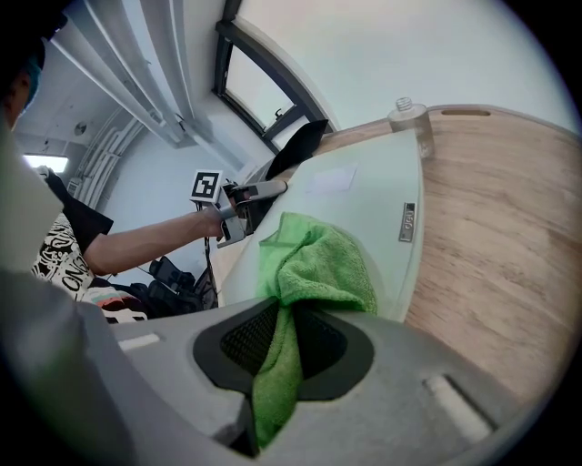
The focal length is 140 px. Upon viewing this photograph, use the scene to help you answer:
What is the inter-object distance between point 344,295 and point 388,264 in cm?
3.8

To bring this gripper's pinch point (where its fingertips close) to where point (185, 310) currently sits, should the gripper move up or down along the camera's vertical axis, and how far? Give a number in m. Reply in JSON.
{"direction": "down", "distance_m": 0.813}

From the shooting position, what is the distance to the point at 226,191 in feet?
0.803

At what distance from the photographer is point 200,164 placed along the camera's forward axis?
189.3 centimetres

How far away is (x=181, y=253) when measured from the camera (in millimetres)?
2095

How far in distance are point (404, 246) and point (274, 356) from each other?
126mm

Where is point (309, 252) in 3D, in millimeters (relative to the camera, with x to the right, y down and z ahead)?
(17, 18, 113)

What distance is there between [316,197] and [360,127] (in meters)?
0.374

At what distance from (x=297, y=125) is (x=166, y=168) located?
2.132 metres

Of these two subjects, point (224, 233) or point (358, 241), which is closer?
point (358, 241)

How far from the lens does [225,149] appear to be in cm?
181.7

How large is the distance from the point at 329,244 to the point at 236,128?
1789 millimetres

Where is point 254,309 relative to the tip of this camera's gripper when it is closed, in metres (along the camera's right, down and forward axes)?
(-0.015, -0.003, -0.027)

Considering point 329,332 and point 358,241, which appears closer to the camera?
point 329,332

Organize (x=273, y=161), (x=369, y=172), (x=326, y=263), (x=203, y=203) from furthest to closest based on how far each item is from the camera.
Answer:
(x=273, y=161)
(x=203, y=203)
(x=369, y=172)
(x=326, y=263)

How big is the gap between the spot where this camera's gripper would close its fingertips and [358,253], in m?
0.076

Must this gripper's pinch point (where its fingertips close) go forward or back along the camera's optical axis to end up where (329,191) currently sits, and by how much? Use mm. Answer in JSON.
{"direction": "forward", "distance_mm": 68}

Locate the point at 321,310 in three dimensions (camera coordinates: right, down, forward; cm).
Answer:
(2.2, 5.3, 8.3)

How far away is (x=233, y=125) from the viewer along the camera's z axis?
1273 millimetres

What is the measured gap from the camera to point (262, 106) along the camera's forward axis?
105.3 cm

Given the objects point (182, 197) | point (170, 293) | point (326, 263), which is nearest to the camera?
point (326, 263)

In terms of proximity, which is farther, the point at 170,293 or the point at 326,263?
the point at 170,293

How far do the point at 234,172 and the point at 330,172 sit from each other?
2217 mm

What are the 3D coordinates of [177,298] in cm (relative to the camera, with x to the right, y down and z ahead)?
(-118.3, 72.2, 114.3)

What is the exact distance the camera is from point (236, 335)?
0.189 ft

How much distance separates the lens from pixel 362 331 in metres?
0.054

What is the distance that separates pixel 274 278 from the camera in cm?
10.7
